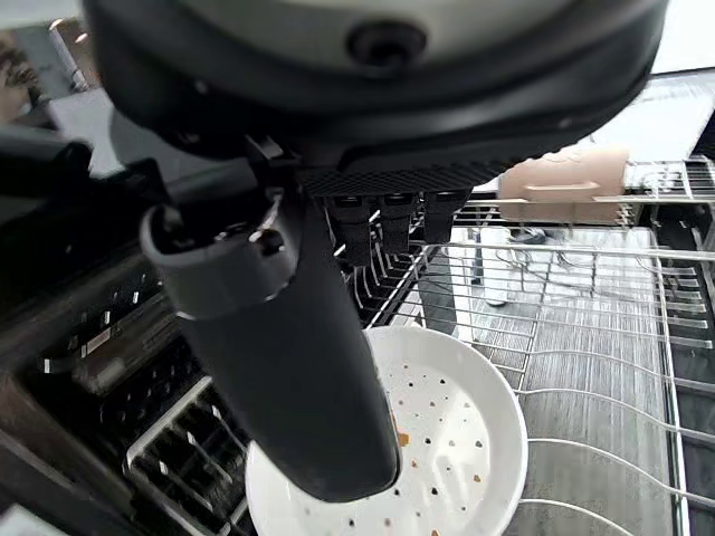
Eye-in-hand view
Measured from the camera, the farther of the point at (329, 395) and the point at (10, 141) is the point at (10, 141).
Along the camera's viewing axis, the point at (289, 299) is 5.9 cm out.
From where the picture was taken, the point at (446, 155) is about 6.1 cm away.
